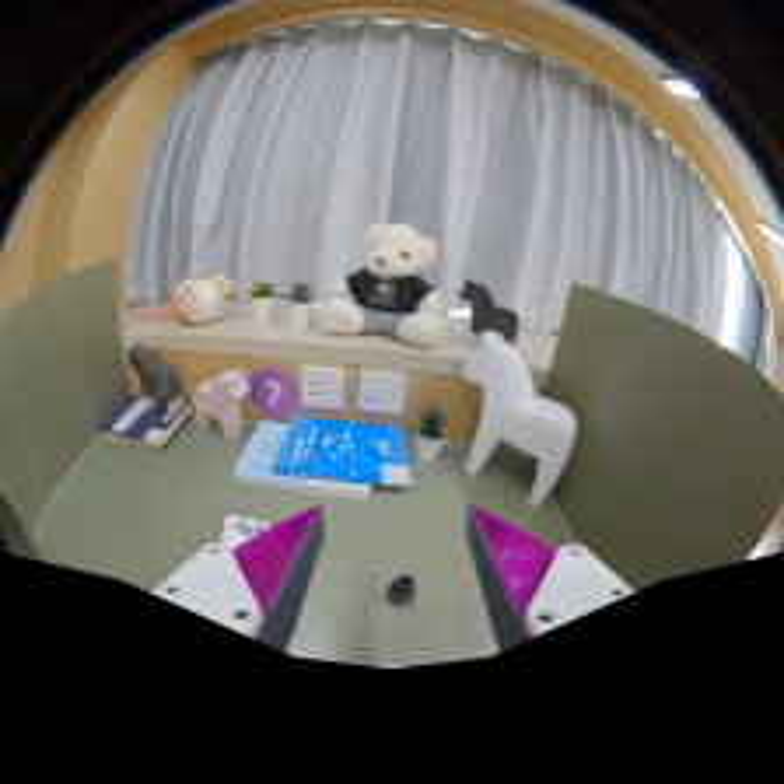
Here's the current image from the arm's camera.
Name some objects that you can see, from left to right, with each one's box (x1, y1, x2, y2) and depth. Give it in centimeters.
- black horse figurine: [130, 343, 186, 424]; 50.9 cm
- round plush toy: [140, 276, 234, 326]; 56.5 cm
- pink elephant figurine: [192, 371, 248, 441]; 52.5 cm
- white game controller: [220, 514, 270, 550]; 31.6 cm
- light blue book: [234, 420, 371, 497]; 50.8 cm
- purple round sign: [248, 368, 301, 420]; 60.3 cm
- potted green plant: [252, 280, 276, 322]; 64.5 cm
- blue book: [273, 416, 410, 486]; 54.3 cm
- potted green plant: [287, 280, 312, 329]; 62.5 cm
- round plush toy: [318, 224, 444, 350]; 59.9 cm
- small black object: [385, 574, 416, 606]; 29.5 cm
- potted green plant: [416, 402, 448, 462]; 58.0 cm
- black horse figurine: [458, 280, 518, 343]; 61.0 cm
- white horse figurine: [462, 332, 578, 508]; 48.6 cm

